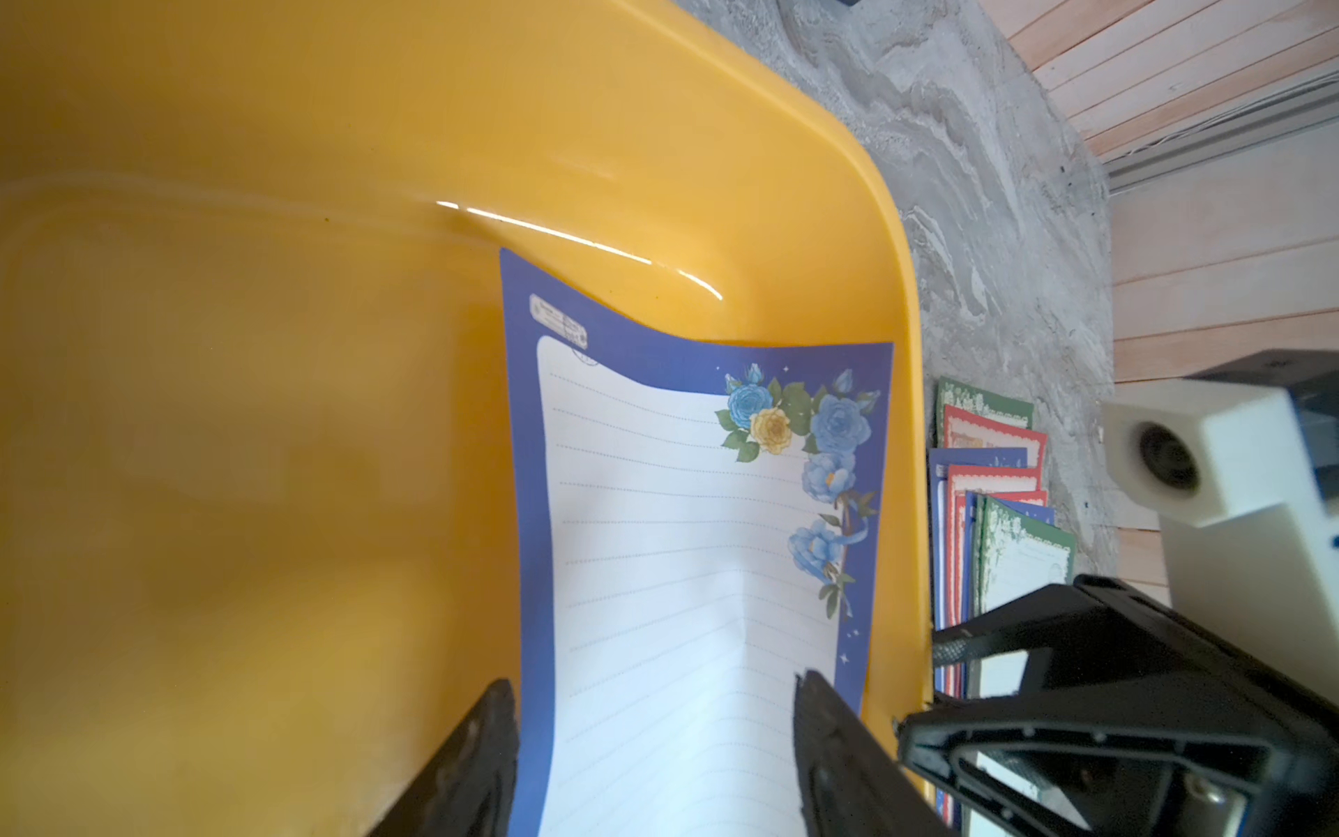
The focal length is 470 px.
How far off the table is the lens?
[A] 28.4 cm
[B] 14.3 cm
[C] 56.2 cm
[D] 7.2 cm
B
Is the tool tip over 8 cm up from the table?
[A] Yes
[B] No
B
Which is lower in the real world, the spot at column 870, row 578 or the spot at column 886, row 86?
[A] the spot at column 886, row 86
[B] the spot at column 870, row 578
A
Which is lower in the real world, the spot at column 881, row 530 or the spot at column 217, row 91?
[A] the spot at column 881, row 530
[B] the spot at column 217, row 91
B
